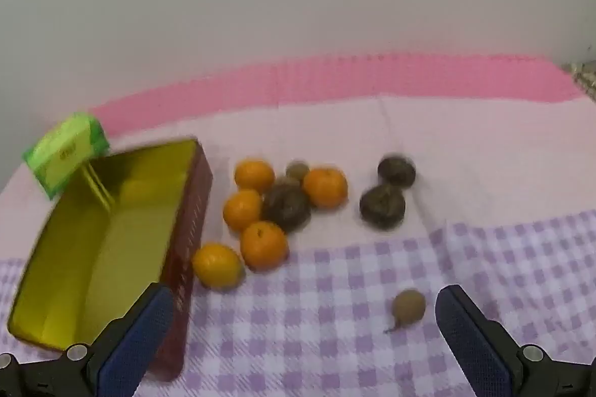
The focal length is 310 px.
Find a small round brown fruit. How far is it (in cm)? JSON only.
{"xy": [382, 205], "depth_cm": 27.9}
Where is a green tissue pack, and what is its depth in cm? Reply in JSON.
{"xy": [74, 141], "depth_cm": 39.6}
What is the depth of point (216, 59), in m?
0.503
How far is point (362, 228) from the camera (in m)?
0.287
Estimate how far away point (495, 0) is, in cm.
41.6
